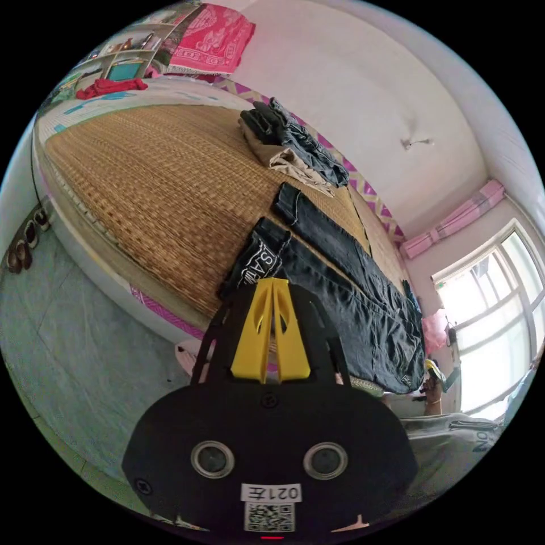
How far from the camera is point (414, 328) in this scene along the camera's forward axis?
2.548 feet

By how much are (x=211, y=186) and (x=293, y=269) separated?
0.233 metres

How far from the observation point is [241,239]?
26.1 centimetres

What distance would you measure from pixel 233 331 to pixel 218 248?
0.573ft

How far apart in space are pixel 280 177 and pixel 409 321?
106.0 cm

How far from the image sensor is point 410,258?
7.260ft

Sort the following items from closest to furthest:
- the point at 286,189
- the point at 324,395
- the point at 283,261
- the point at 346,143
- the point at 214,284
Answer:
the point at 324,395 → the point at 214,284 → the point at 283,261 → the point at 286,189 → the point at 346,143

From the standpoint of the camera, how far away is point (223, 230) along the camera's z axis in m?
0.247

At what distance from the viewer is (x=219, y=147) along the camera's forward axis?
0.365 m

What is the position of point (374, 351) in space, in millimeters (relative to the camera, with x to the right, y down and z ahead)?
(297, 210, 387)

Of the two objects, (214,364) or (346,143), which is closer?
(214,364)

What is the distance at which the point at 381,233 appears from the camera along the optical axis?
158.6 cm

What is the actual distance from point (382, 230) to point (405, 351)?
1.835m

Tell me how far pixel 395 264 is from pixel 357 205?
72.7 cm

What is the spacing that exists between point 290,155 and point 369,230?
36.55 inches

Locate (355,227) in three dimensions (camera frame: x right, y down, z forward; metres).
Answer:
(0.423, -0.265, 0.740)

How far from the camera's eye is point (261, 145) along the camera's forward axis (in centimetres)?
42.4

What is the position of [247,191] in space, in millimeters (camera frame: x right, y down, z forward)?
(-59, -201, 333)

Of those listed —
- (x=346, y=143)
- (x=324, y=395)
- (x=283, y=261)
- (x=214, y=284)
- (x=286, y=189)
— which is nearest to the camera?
(x=324, y=395)

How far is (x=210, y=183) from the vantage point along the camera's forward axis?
27.8 cm

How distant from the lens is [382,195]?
1987mm

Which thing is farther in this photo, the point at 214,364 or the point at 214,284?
the point at 214,284
